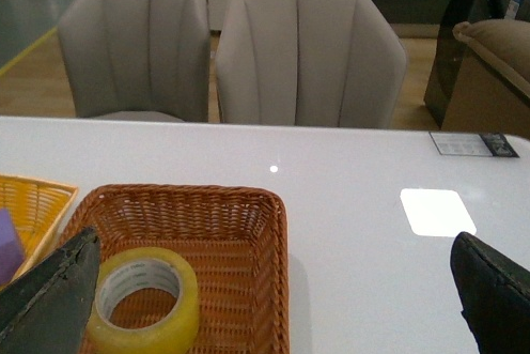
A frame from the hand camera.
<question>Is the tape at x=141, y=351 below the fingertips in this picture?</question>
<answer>yes</answer>
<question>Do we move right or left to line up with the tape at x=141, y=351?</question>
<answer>left</answer>
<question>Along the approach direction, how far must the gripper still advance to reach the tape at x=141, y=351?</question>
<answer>15.3cm</answer>
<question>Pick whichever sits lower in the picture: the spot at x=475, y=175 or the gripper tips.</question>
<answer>the gripper tips</answer>
